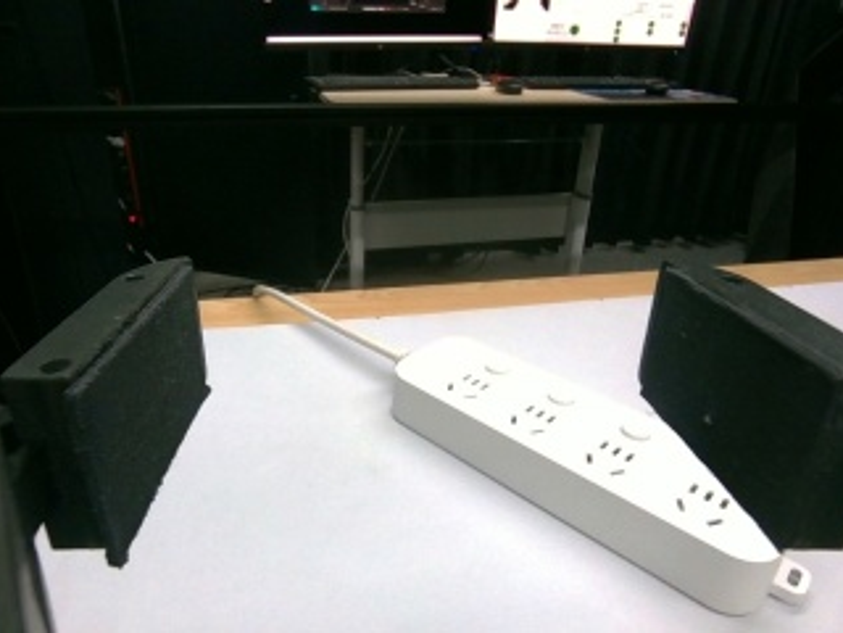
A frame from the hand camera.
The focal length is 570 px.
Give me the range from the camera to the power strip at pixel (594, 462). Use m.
About 0.264 m.
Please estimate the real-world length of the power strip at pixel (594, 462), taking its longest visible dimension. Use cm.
20.1 cm end to end.
